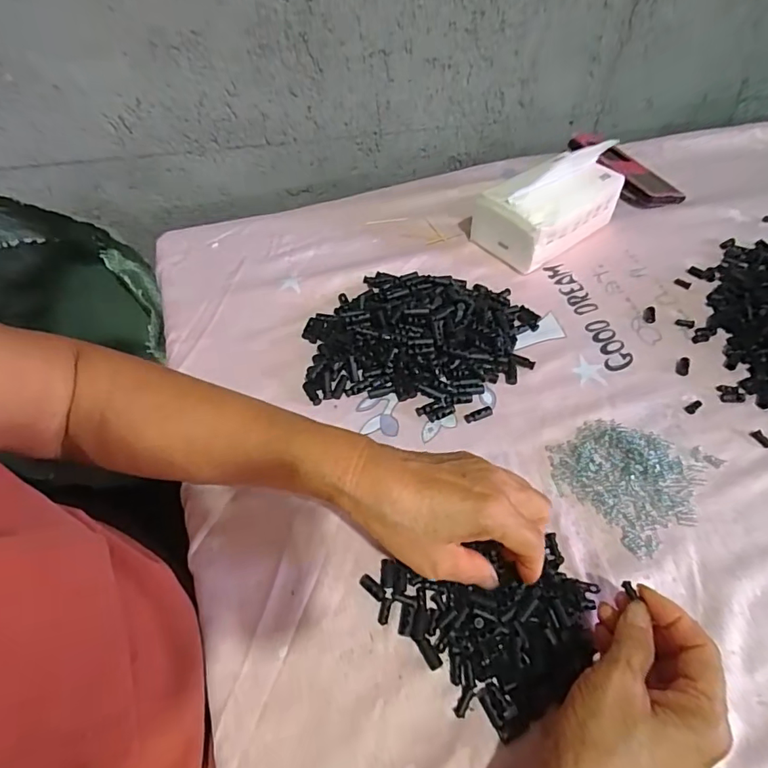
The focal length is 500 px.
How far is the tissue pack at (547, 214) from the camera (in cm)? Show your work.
Edges: (478, 246), (622, 175)
Real size ≈ 18.5 cm
Apparent size = √((622 - 478)² + (246 - 175)²) = 161 px
Depth = focal length × real size / apparent size = 500 × 18.5 / 161 = 57.5 cm
